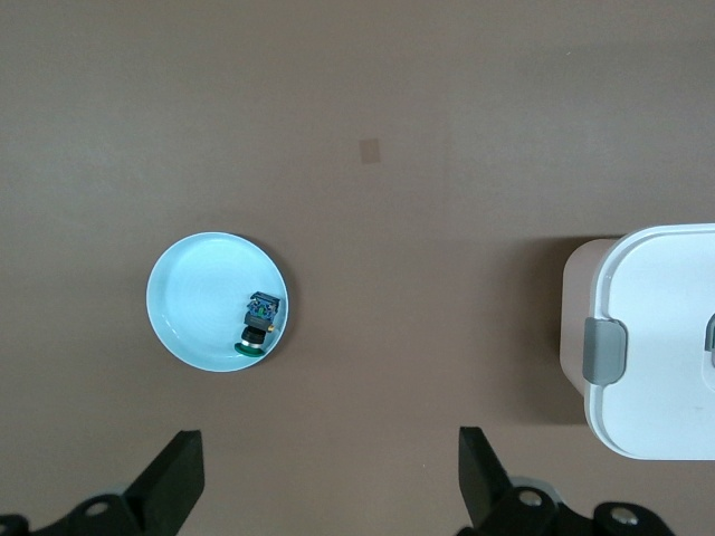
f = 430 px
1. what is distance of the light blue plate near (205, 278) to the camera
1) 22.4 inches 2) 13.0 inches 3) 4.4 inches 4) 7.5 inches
1)
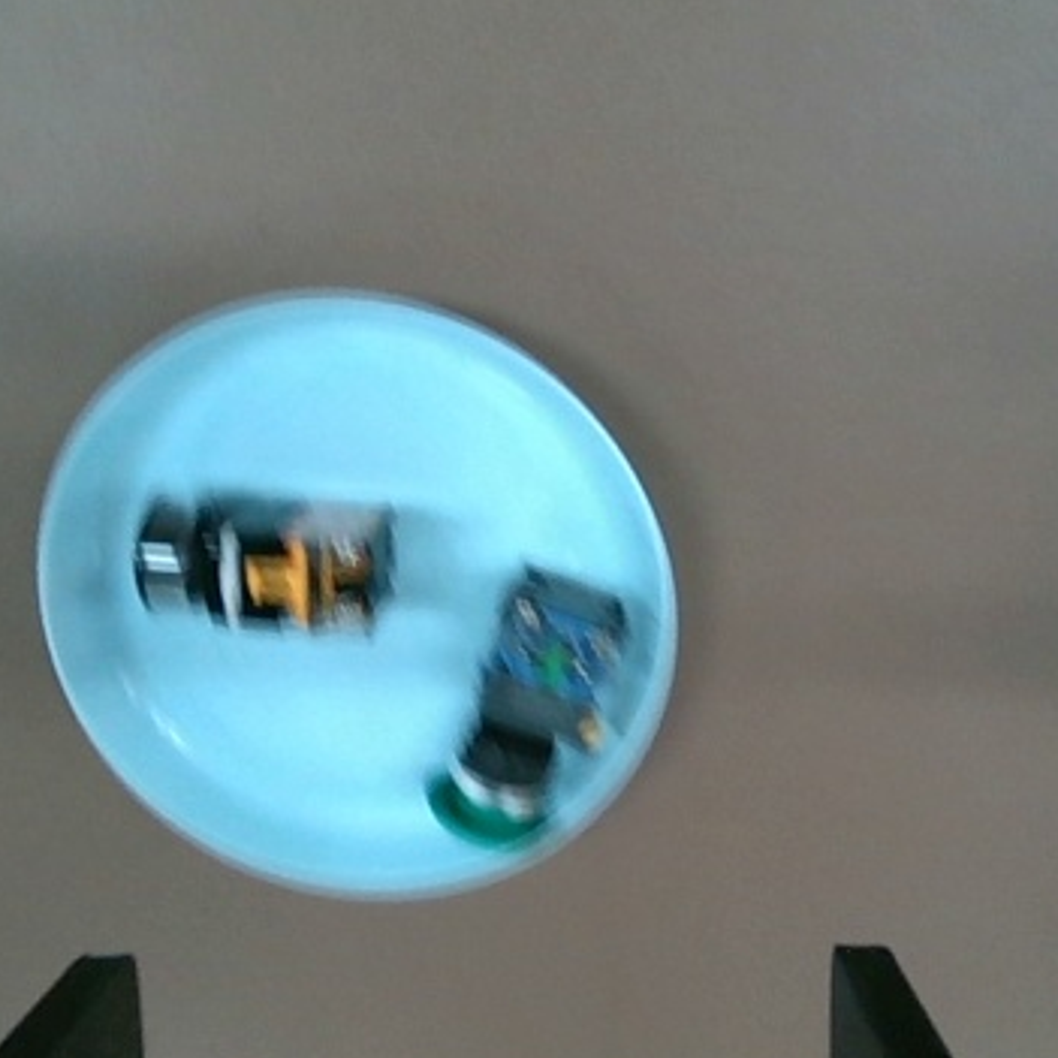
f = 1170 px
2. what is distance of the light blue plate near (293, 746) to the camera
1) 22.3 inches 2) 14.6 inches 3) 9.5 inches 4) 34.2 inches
2)
